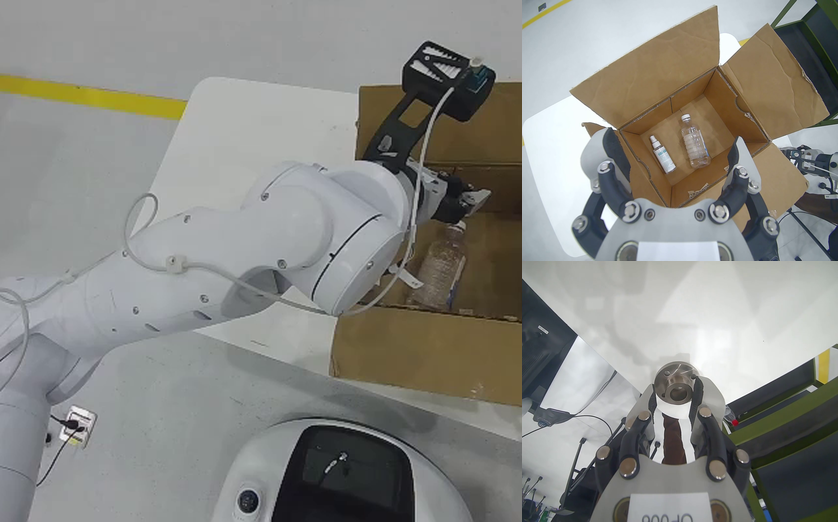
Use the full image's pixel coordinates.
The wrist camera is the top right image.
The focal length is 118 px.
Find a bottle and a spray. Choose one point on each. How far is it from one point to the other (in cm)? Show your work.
Bottle: at (695, 145), depth ≈ 38.7 cm
Spray: at (662, 154), depth ≈ 39.0 cm
Offset across the image ≈ 11.2 cm
Depth offset = 39.0 − 38.7 = 0.3 cm
Distance = √(offset across the image² + depth offset²) = √(11.2² + 0.3²) = 11.2 cm
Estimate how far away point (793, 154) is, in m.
0.295
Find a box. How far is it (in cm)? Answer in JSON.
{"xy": [692, 86], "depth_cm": 31.6}
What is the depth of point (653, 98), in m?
0.271
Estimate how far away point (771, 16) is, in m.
1.211
